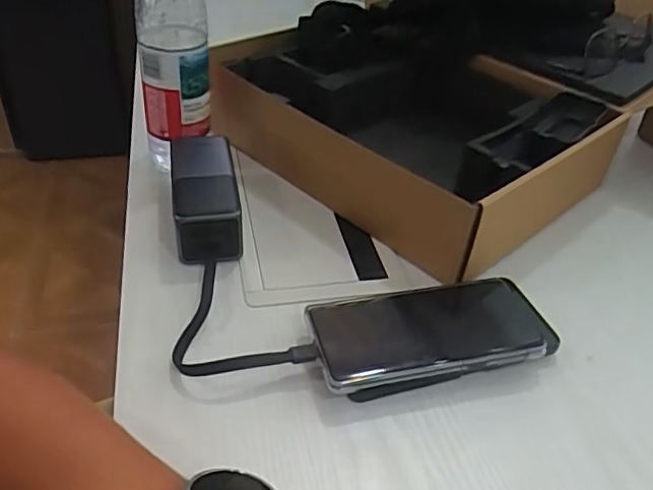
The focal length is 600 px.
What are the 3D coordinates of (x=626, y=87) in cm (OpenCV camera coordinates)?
(33.2, -17.4, 67.0)

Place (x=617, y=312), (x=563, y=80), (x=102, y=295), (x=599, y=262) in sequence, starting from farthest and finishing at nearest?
(x=102, y=295)
(x=563, y=80)
(x=599, y=262)
(x=617, y=312)

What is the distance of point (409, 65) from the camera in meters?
0.69

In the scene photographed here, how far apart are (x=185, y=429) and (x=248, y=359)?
0.188 feet

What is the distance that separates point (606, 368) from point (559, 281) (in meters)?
0.09

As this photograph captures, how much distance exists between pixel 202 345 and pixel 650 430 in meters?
0.31

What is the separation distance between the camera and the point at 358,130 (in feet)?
2.19

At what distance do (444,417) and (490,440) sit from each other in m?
0.03

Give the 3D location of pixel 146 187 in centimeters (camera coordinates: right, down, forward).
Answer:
(-16.1, -5.1, 53.5)

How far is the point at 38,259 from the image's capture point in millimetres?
1464

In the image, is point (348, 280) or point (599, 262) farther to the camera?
point (599, 262)

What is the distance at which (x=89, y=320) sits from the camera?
136.0 cm

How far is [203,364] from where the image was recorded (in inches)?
15.08

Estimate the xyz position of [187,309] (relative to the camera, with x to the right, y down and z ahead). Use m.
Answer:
(-0.101, 0.047, 0.433)

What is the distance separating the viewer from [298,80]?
1.954 ft

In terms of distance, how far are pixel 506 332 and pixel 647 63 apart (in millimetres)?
443

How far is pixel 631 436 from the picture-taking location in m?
0.40

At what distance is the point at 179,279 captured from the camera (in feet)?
1.54

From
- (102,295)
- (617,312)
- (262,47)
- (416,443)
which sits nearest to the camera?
(416,443)

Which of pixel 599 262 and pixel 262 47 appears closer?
pixel 599 262

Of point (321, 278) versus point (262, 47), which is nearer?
point (321, 278)

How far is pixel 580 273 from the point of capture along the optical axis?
1.695ft

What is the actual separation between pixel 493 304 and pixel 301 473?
7.38 inches
